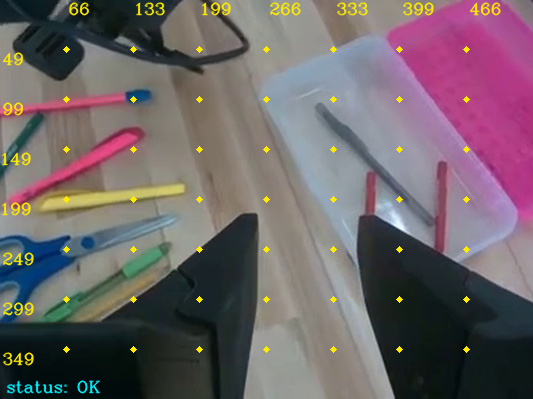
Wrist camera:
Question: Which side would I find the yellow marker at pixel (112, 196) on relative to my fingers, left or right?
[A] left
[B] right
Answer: [A]

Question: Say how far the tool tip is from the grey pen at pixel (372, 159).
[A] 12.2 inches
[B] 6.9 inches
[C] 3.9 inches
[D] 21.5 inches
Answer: [A]

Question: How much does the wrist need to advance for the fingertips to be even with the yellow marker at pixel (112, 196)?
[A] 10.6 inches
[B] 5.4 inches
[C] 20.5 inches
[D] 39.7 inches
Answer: [A]

